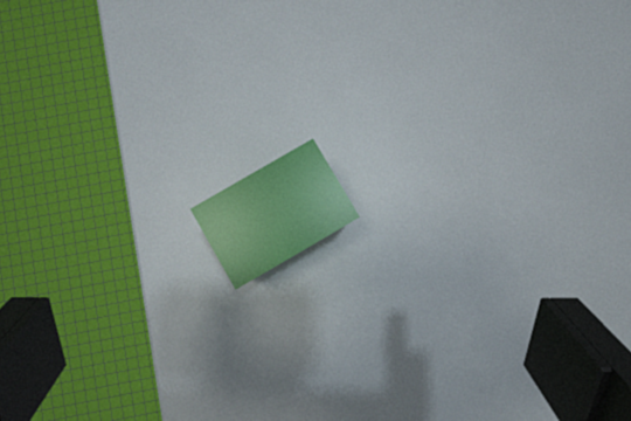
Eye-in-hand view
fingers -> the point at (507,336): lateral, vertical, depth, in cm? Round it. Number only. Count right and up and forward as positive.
(+10, -8, +9)

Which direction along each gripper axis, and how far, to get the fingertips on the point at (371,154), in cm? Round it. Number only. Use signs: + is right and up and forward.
(+4, +0, +14)

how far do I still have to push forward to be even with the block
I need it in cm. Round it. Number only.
7

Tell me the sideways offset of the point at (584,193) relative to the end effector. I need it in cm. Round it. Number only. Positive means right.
+14

